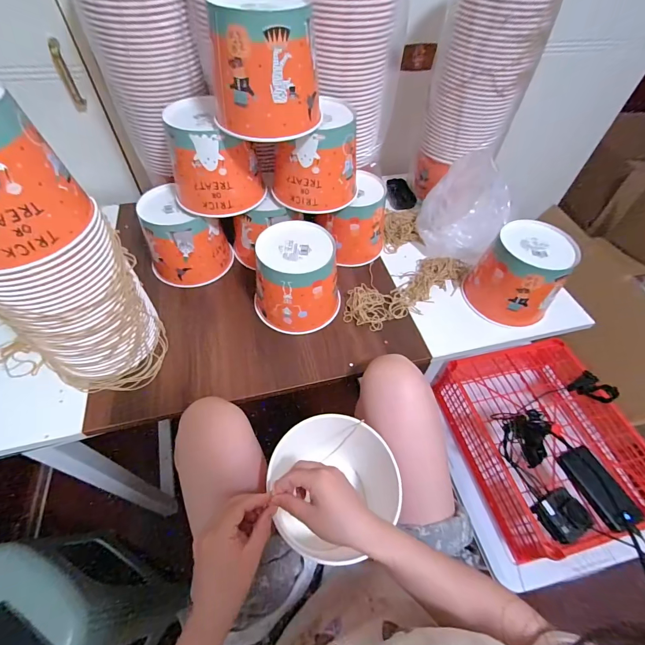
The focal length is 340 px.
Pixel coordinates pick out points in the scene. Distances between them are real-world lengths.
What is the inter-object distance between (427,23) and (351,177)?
0.511 m

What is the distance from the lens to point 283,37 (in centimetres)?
40.5

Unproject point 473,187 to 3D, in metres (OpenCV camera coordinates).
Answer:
(0.299, -0.266, 0.669)

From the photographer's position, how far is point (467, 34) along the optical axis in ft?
1.925

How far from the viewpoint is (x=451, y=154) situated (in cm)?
71.4

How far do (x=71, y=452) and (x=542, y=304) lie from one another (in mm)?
912

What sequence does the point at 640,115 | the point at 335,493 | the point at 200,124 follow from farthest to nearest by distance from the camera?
1. the point at 640,115
2. the point at 200,124
3. the point at 335,493

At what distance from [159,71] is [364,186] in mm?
394

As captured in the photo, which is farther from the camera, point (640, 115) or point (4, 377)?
point (640, 115)

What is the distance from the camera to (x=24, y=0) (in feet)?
2.312

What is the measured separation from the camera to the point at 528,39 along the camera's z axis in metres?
0.564

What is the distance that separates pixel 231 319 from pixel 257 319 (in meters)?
0.048

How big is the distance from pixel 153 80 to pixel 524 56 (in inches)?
24.55

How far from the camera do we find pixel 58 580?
2.108 feet

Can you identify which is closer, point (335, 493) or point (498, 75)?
point (335, 493)

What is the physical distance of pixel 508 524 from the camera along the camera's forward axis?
31.66 inches

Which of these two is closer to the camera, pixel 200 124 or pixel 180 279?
pixel 200 124

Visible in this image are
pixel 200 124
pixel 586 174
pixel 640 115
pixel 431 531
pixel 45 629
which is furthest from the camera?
pixel 586 174

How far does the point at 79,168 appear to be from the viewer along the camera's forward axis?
35.68 inches

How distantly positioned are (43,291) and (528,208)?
163.3cm

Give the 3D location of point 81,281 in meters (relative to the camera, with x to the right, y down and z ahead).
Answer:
(-0.305, -0.052, 0.428)

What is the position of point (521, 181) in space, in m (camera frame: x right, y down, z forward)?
(0.844, -0.596, 1.435)

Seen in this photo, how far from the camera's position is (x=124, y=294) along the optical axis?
0.480 meters
